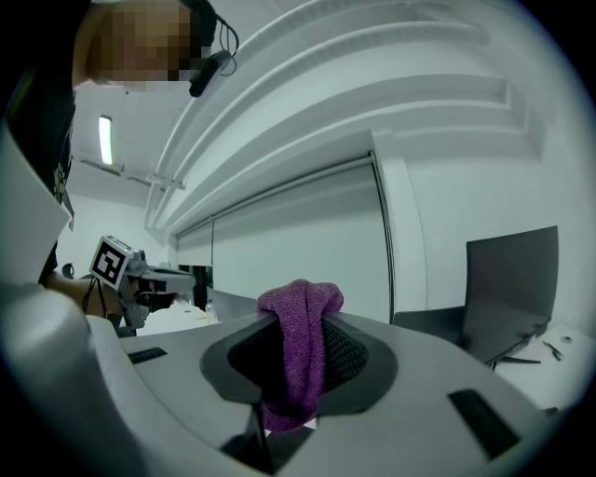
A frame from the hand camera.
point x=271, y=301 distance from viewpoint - 96 millimeters
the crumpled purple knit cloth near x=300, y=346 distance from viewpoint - 82 millimeters
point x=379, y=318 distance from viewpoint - 623 millimeters
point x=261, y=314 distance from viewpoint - 92 millimeters
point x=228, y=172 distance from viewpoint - 1090 millimeters
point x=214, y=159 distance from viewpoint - 1069 millimeters
